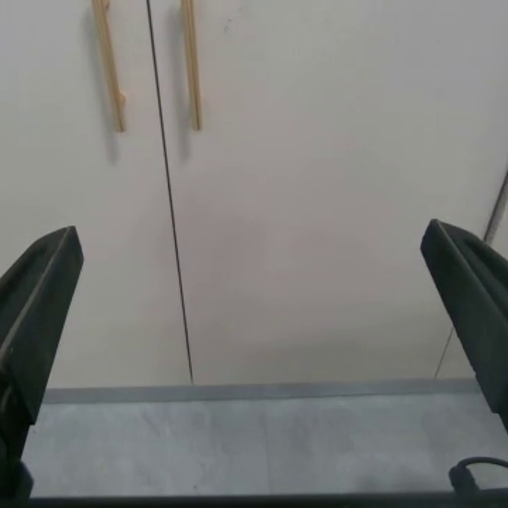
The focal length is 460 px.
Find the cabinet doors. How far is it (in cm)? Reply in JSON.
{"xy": [336, 184], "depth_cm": 54.1}
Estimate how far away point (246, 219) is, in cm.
56.9
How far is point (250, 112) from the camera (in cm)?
48.9
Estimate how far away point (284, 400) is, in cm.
83.0
